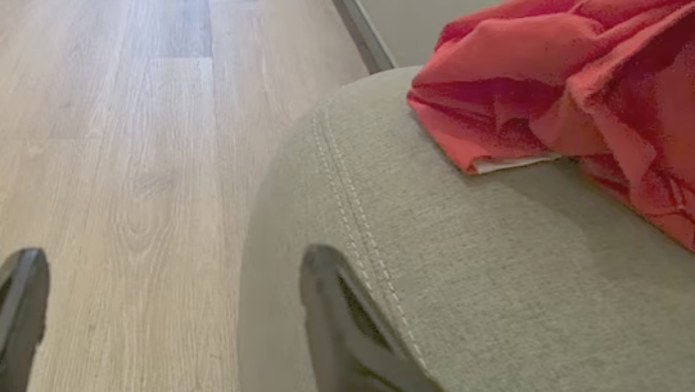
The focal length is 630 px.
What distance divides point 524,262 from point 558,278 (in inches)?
0.50

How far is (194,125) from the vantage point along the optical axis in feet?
3.304

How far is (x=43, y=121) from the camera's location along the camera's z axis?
964 mm

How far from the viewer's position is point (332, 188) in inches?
13.74

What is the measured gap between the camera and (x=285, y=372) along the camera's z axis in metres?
0.322

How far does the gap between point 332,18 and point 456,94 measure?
110.1cm

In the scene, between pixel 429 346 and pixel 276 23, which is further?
pixel 276 23

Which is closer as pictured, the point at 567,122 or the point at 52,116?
the point at 567,122

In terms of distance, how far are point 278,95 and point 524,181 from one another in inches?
32.98

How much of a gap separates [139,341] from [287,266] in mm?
382

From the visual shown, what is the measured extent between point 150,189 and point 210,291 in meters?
0.210

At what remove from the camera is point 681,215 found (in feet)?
0.882

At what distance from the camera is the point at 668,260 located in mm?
273

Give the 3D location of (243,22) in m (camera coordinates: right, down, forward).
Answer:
(-0.218, -0.373, 1.360)

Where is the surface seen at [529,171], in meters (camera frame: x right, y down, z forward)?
(0.078, -0.011, 0.319)

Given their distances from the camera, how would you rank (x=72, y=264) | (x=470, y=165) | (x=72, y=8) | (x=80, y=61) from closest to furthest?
(x=470, y=165), (x=72, y=264), (x=80, y=61), (x=72, y=8)

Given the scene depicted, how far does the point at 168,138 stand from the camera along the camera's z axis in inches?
38.07

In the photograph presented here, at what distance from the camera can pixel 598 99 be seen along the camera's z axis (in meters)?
0.258

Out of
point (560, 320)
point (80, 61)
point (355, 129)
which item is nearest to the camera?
point (560, 320)

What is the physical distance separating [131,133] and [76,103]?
146 millimetres

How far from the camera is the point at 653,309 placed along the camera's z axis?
0.840ft

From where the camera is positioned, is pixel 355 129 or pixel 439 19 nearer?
pixel 355 129

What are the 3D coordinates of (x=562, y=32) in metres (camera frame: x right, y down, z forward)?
(0.077, -0.061, 0.266)
